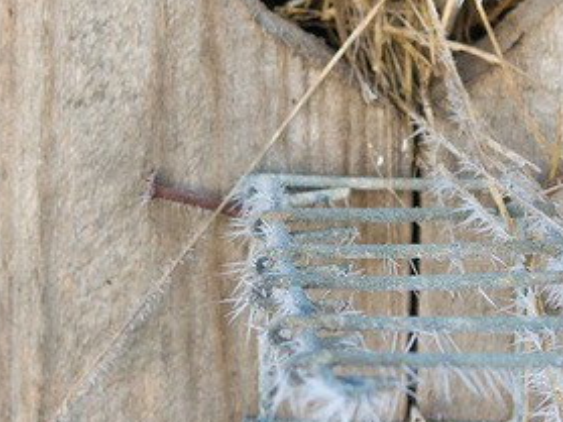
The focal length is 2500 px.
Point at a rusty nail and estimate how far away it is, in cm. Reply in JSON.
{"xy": [188, 196], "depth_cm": 43.1}
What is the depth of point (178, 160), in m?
0.433
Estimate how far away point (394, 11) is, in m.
0.439
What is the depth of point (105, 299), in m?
0.436
